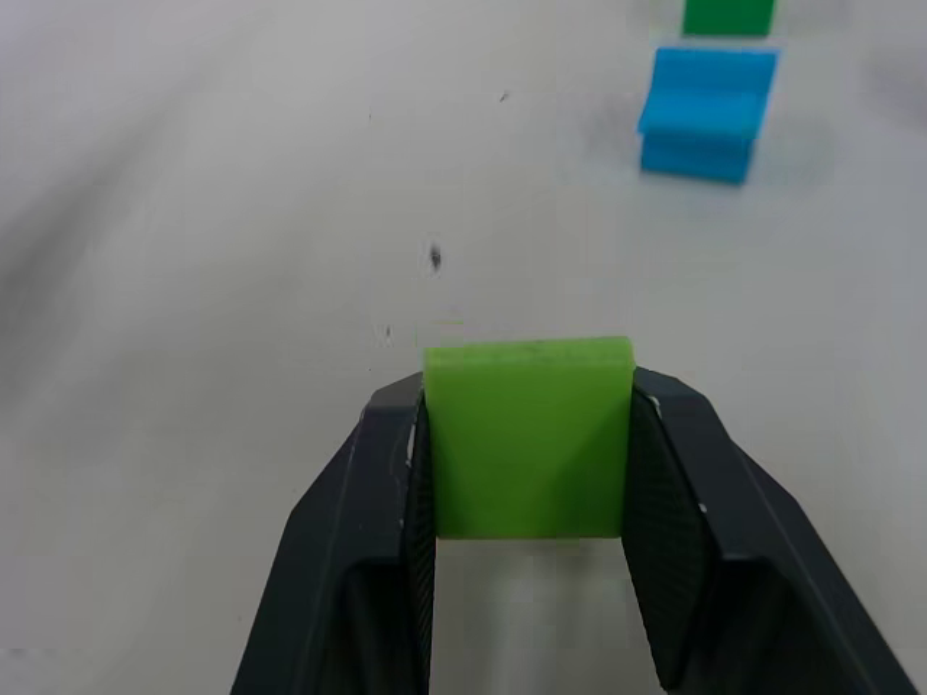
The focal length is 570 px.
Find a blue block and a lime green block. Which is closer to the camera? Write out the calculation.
Blue block: pixel (700, 123), depth ~ 15.1 cm
Lime green block: pixel (526, 416), depth ~ 8.0 cm
Compare the depths: 8.0 < 15.1
Closer: lime green block
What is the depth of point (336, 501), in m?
0.065
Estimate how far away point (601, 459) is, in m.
0.081
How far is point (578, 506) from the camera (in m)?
0.083
